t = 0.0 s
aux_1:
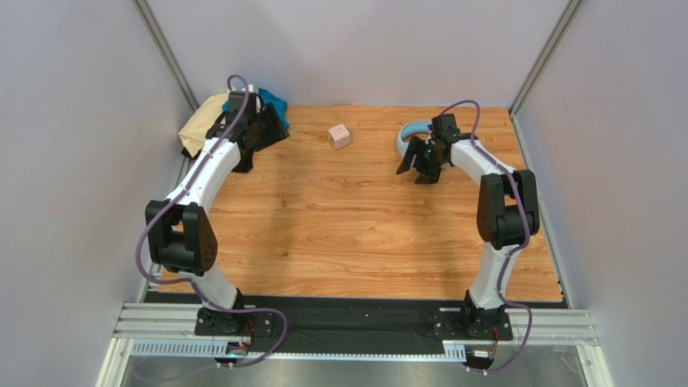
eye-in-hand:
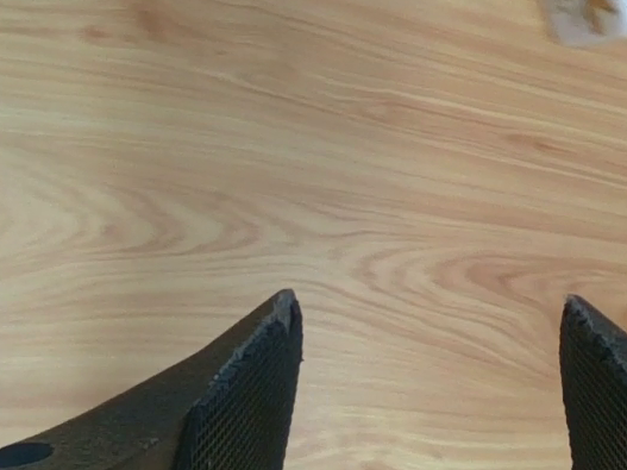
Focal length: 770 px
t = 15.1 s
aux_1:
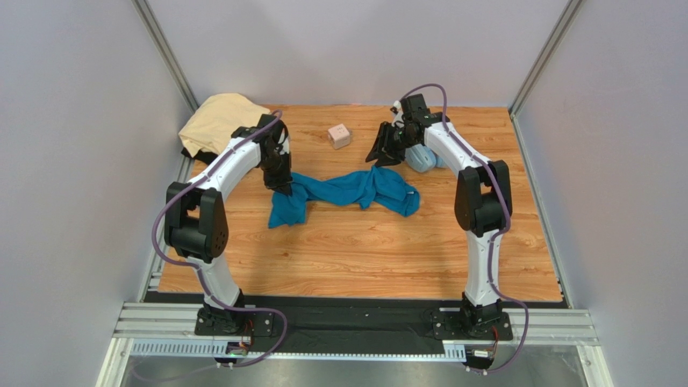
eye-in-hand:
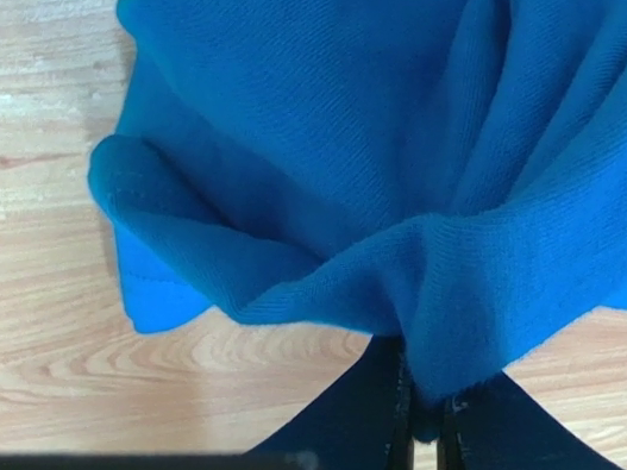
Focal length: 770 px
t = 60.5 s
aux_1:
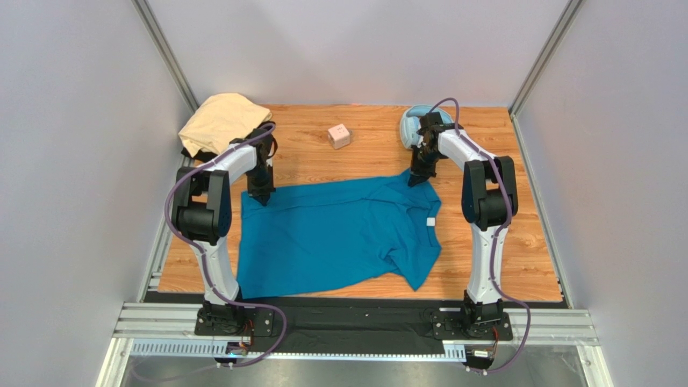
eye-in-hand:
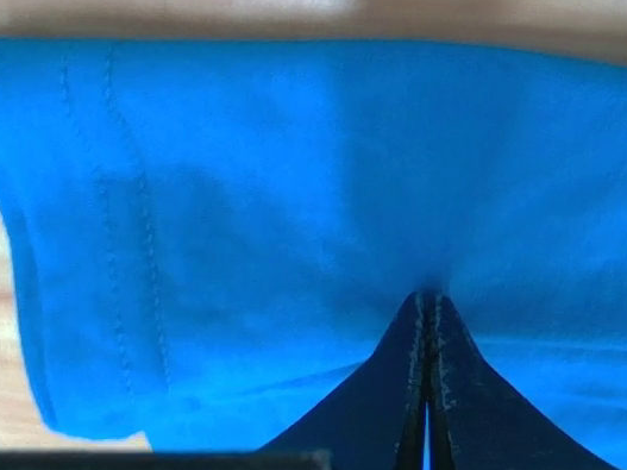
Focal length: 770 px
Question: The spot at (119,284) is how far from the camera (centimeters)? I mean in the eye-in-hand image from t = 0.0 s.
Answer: 31.6

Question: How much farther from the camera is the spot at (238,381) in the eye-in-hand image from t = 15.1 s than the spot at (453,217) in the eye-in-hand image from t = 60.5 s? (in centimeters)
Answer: 15.4

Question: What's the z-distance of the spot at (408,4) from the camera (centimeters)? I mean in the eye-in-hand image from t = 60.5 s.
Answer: 11.1

